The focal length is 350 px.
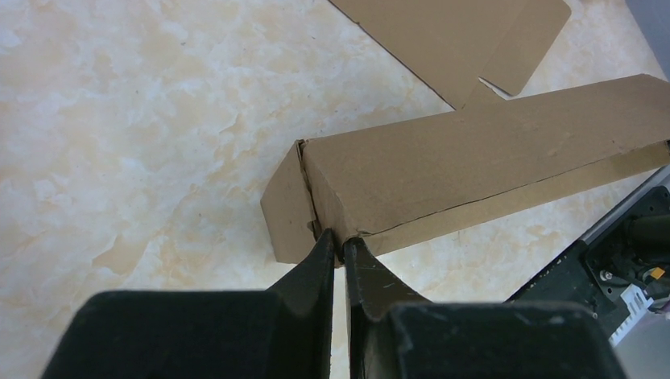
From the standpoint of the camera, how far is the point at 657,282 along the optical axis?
0.455m

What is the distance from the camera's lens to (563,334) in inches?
1.21

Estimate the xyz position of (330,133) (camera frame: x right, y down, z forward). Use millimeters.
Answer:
(-4, -58, 361)

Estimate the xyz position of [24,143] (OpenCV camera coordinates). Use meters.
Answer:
(-0.251, -0.037, 0.283)

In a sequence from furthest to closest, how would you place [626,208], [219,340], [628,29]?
[628,29] > [626,208] > [219,340]

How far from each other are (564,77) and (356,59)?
311mm

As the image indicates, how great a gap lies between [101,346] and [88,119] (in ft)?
1.104

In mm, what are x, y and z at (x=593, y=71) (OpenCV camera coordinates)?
(379, -173, 496)

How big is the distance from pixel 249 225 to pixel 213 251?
3.8cm

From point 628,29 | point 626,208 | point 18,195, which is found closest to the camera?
point 18,195

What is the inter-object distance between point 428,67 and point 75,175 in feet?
1.220

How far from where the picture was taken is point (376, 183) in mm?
145

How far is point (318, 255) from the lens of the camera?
0.361 feet

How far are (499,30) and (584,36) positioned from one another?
0.166m

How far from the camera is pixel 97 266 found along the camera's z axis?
0.284m

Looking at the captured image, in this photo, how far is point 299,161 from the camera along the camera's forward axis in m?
0.163

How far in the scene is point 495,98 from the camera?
16.88 inches

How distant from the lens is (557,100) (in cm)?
20.8

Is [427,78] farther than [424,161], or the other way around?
[427,78]

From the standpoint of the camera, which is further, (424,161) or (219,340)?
(424,161)

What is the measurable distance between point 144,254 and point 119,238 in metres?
0.024

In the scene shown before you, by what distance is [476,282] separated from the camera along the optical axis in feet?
1.259

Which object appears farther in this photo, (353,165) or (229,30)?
(229,30)
